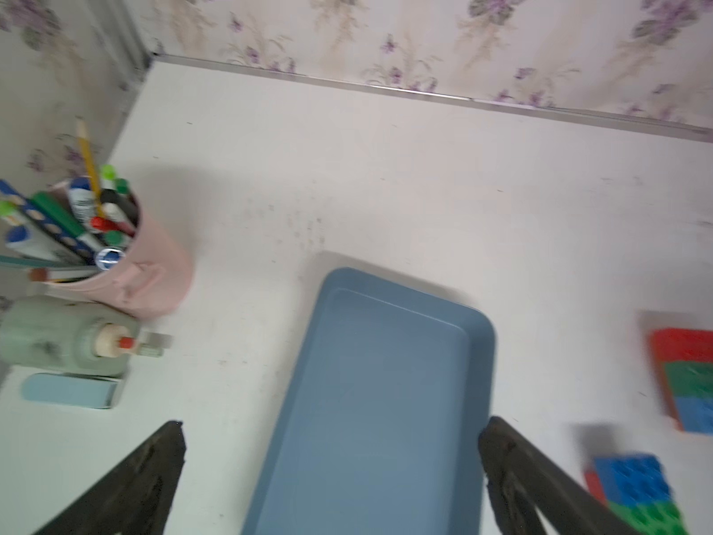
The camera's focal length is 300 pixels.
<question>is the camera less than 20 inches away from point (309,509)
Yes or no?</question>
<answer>yes</answer>
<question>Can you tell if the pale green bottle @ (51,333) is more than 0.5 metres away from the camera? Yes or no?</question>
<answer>no</answer>
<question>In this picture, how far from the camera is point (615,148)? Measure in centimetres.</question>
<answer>49.4 centimetres</answer>
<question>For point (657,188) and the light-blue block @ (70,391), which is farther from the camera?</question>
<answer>point (657,188)</answer>
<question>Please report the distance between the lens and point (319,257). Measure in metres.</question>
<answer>0.366 metres</answer>
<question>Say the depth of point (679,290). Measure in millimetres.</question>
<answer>411 millimetres</answer>
